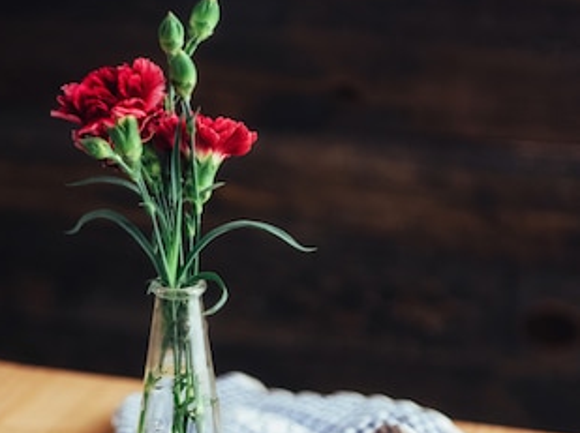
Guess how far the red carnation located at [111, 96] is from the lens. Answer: 117.3 centimetres
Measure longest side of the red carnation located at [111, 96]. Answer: 5.6 centimetres
